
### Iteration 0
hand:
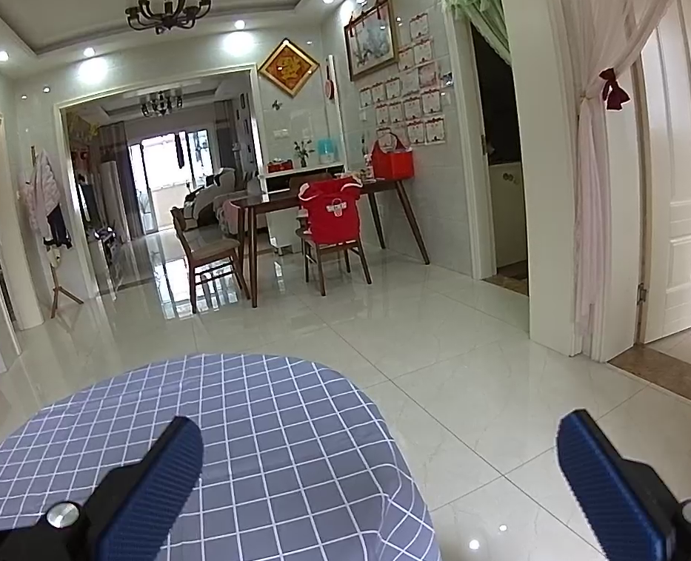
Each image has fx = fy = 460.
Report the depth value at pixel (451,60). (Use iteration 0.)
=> 2.60 metres.

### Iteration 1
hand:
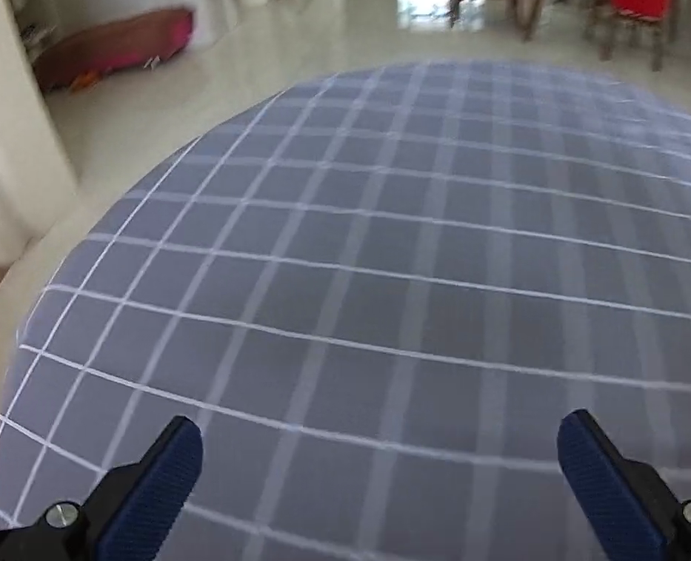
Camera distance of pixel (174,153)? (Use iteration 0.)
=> 4.85 metres.
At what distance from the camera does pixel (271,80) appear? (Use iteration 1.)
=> 2.01 metres.
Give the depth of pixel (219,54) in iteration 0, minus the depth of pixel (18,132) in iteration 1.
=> 2.87 metres.
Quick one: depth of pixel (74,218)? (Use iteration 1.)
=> 1.43 metres.
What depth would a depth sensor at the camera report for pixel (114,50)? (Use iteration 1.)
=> 2.28 metres.
